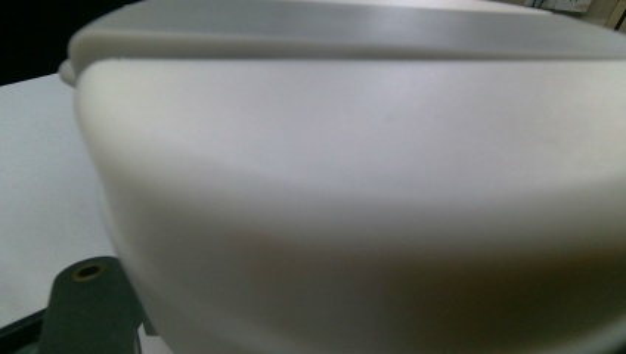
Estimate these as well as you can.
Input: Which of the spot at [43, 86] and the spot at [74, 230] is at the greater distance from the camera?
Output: The spot at [43, 86]
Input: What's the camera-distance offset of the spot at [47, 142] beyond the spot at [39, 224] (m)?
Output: 0.066m
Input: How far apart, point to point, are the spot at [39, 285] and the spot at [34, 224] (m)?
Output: 0.045m
